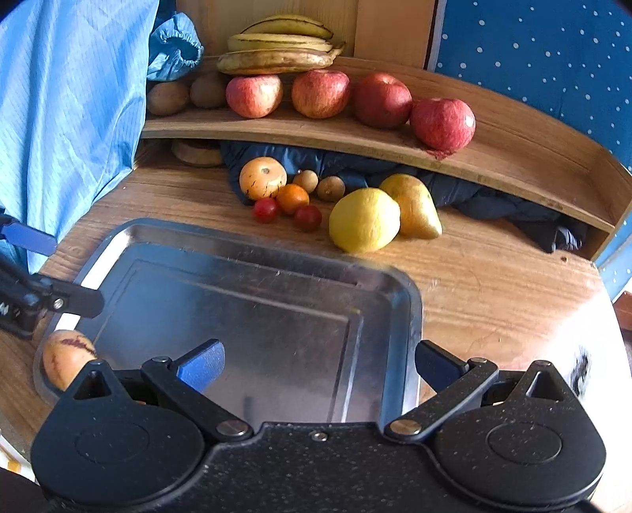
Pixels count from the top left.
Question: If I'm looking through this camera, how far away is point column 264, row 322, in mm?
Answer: 217 millimeters.

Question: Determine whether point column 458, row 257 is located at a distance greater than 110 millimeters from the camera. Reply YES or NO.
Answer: YES.

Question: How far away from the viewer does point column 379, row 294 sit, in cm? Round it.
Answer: 24 centimeters.

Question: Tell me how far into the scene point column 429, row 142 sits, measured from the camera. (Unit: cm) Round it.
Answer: 27 centimeters.

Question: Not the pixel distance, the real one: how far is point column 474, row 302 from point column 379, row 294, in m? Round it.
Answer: 0.09 meters.

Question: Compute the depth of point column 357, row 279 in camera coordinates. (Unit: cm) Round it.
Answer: 24 centimeters.

